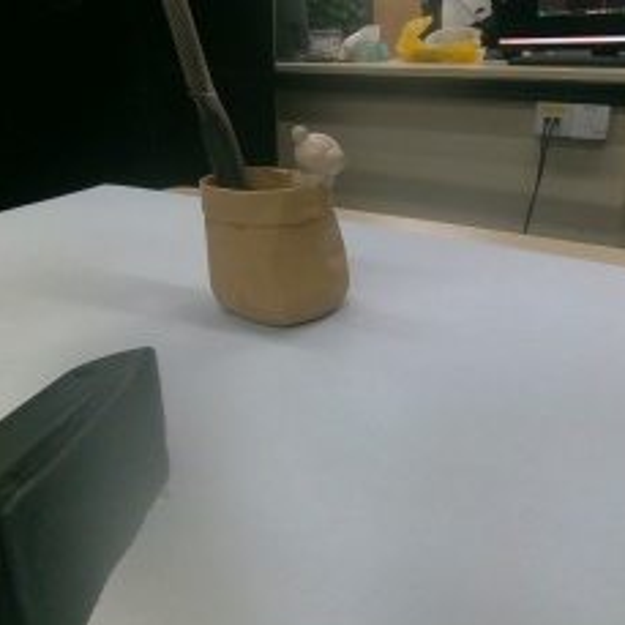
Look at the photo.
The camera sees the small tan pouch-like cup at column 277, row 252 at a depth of 32.1 centimeters.
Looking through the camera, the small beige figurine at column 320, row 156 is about 32.4 centimeters away.
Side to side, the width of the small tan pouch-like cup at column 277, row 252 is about 7.5 centimeters.
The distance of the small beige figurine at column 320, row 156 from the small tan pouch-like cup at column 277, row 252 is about 5.7 centimeters.
